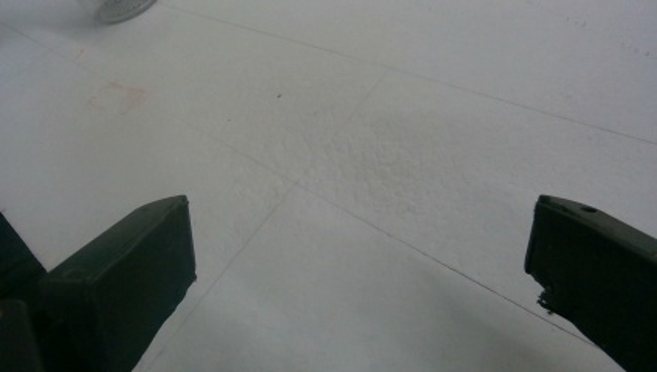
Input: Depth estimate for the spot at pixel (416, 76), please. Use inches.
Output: The depth is 7.7 in.
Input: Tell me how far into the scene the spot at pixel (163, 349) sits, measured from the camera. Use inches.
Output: Somewhere near 5.6 in.
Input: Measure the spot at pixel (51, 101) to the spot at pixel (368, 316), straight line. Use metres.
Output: Looks like 0.290 m.
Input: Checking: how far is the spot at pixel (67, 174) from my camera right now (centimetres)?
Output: Estimated at 21.3 cm.
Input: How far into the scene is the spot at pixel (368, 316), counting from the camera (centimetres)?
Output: It's roughly 13.3 cm from the lens.
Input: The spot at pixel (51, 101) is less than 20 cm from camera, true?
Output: no
